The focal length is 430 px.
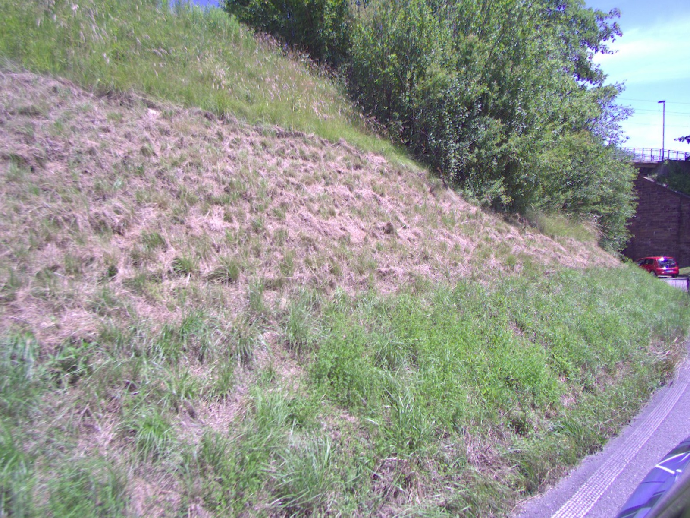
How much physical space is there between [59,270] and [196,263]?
0.94 metres

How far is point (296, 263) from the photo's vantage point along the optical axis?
13.4ft

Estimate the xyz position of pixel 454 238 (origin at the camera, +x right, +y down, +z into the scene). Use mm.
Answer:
(1659, -308, 6568)

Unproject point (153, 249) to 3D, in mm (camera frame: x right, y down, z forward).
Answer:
(-1544, -75, 3386)

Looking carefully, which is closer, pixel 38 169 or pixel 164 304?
pixel 164 304

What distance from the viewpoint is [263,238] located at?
14.0ft

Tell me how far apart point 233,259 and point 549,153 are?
29.9 ft

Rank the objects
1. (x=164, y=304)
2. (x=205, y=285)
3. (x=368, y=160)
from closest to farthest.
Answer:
(x=164, y=304) → (x=205, y=285) → (x=368, y=160)

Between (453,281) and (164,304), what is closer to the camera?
(164,304)

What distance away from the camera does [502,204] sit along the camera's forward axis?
10026 mm

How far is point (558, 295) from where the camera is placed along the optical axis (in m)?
6.21

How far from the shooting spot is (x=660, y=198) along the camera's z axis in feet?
120

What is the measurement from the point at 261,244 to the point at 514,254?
4521 millimetres

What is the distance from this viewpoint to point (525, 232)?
896 centimetres

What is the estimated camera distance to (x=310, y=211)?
521 centimetres

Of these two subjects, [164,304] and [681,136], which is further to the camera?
[681,136]

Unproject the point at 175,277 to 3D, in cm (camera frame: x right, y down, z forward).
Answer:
(-130, 14, 324)

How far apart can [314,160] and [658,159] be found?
40967 millimetres

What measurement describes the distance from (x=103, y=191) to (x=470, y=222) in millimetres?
5904

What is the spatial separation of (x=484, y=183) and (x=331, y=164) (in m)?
4.23

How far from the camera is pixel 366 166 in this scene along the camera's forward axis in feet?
25.2

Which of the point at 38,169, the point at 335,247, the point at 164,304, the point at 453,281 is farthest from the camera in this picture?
the point at 453,281

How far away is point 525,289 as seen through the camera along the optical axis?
224 inches
